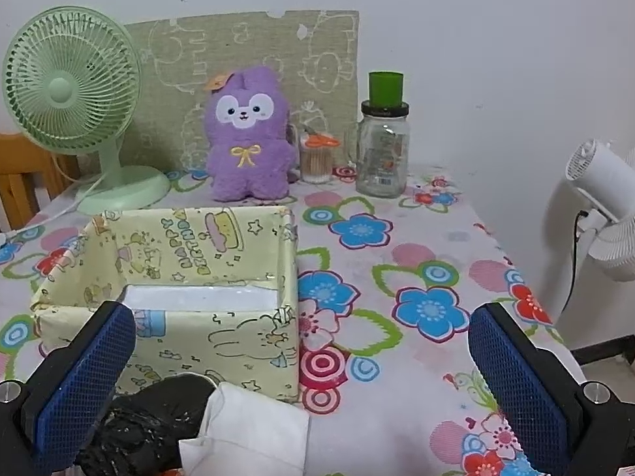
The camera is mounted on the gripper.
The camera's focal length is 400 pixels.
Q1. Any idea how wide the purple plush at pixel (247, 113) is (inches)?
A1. 5.0 inches

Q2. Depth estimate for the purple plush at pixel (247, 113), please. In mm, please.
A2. 607 millimeters

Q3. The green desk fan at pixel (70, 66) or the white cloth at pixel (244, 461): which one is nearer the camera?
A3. the white cloth

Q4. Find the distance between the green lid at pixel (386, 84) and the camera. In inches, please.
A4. 21.6 inches

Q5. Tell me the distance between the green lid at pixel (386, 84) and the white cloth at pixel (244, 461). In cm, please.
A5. 49.5 centimeters

